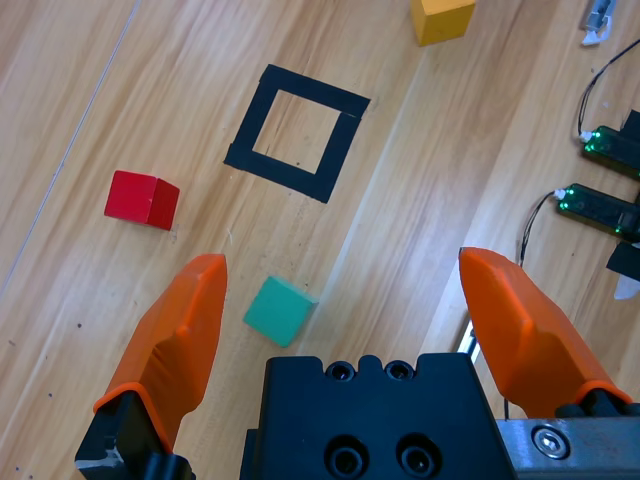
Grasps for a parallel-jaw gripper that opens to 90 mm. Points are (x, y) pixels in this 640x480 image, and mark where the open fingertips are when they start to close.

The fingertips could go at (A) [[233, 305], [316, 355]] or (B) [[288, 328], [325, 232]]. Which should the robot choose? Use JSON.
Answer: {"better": "A", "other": "finger_hits_object"}

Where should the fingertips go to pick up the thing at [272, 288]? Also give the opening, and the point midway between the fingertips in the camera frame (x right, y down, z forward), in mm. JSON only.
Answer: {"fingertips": [[254, 289], [318, 330]], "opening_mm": 63, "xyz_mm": [-27, 55, 326]}

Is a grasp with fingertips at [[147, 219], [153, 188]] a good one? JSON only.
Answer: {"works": false, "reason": "too_narrow"}

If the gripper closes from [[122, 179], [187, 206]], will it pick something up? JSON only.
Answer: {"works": true}

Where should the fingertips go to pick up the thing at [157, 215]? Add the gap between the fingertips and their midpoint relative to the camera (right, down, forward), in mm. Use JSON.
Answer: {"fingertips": [[140, 246], [160, 161]], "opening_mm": 79, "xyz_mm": [-151, -35, 351]}

